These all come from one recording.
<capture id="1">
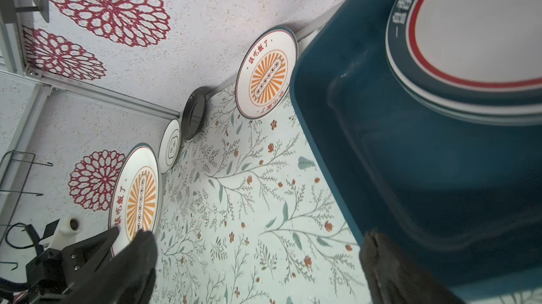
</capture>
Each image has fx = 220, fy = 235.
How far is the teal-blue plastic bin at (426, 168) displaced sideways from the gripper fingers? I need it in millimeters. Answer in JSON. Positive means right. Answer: {"right_mm": 160}
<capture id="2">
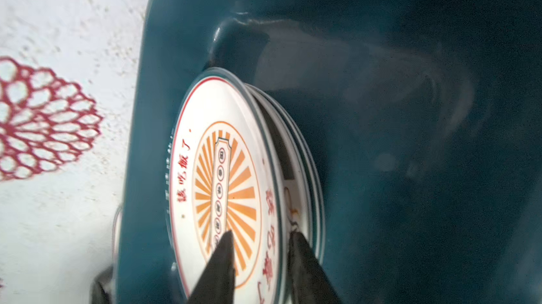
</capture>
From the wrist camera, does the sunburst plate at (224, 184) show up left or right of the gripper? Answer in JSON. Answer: {"value": "left"}
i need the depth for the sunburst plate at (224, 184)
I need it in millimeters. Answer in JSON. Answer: {"value_mm": 165}
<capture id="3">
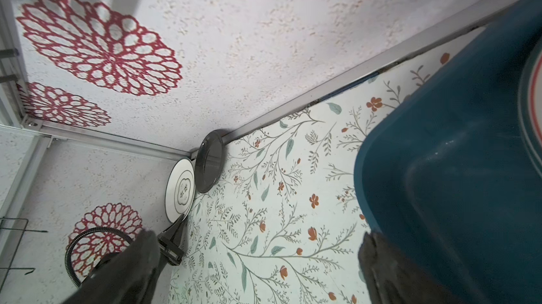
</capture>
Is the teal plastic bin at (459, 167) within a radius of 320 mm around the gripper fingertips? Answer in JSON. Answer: {"value": true}
